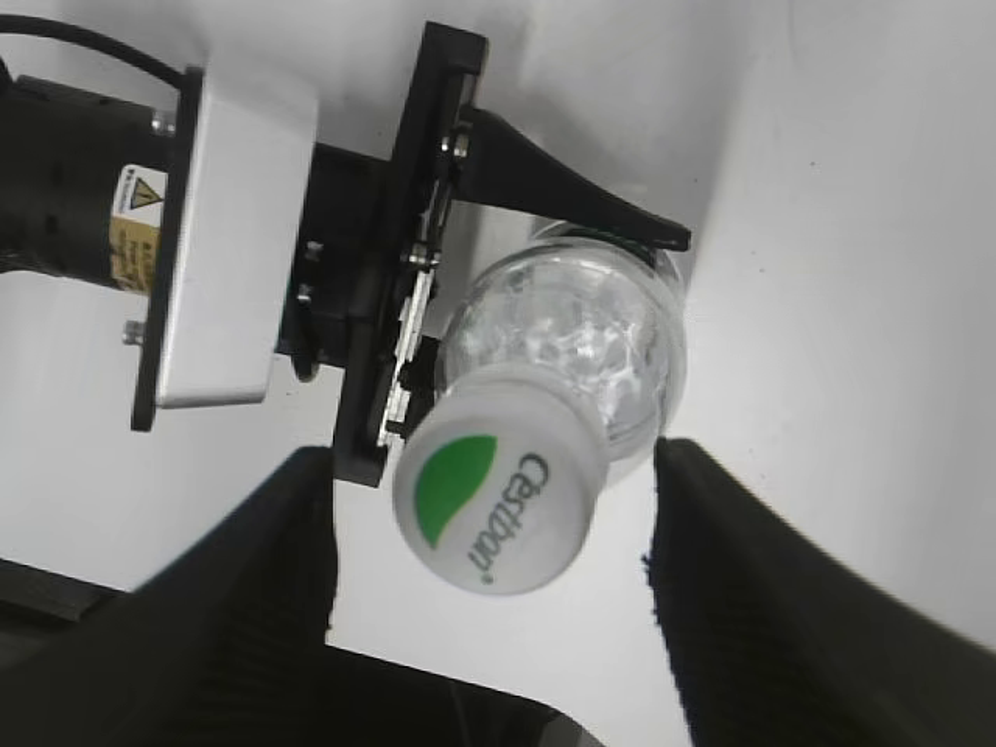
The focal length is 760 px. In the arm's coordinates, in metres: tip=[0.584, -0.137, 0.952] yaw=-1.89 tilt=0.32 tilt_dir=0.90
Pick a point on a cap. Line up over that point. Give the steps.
Cap: at (498, 501)
Going straight down, the gripper lands at: (494, 504)
Offset right in the image ≈ 0.004 m
Offset up in the image ≈ 0.009 m
Image right, in the arm's axes = (cos(yaw), sin(yaw)) = (cos(-1.89), sin(-1.89)) = (-0.314, -0.949)
Image up, in the arm's axes = (-sin(yaw), cos(yaw)) = (0.949, -0.314)
Move = offset right × image right + offset up × image up = 0.004 × (-0.314, -0.949) + 0.009 × (0.949, -0.314) = (0.007, -0.007) m
New position = tip + move = (0.584, -0.137) + (0.007, -0.007) = (0.591, -0.144) m
Distance to move = √(0.007² + (-0.007)²) = 0.010 m
Lined up to begin with (within 0.02 m)? 0.010 < 0.02, so yes
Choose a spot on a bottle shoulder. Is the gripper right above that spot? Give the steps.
Bottle shoulder: at (601, 335)
Going straight down, the gripper lands at: (494, 504)
Offset right in the image ≈ 0.009 m
Offset up in the image ≈ 0.017 m
Image right, in the arm's axes = (cos(yaw), sin(yaw)) = (cos(-1.89), sin(-1.89)) = (-0.314, -0.949)
Image up, in the arm's axes = (-sin(yaw), cos(yaw)) = (0.949, -0.314)
Move = offset right × image right + offset up × image up = 0.009 × (-0.314, -0.949) + 0.017 × (0.949, -0.314) = (0.013, -0.014) m
New position = tip + move = (0.584, -0.137) + (0.013, -0.014) = (0.597, -0.151) m
Distance to move = √(0.013² + (-0.014)²) = 0.019 m
Lined up (within 0.02 m)? 0.019 < 0.02, so yes
